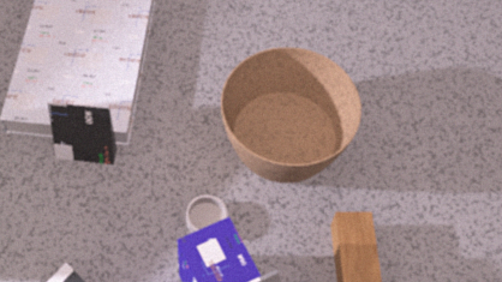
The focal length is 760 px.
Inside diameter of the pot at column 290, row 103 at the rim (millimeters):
135
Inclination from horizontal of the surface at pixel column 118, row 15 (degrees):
0
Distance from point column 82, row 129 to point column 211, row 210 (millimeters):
155
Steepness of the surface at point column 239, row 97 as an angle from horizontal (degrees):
75
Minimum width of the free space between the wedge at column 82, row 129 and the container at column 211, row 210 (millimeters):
96
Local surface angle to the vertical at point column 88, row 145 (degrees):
13
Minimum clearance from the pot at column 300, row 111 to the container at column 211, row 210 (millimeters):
46
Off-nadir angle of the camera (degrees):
29
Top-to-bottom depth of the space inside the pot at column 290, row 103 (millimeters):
63
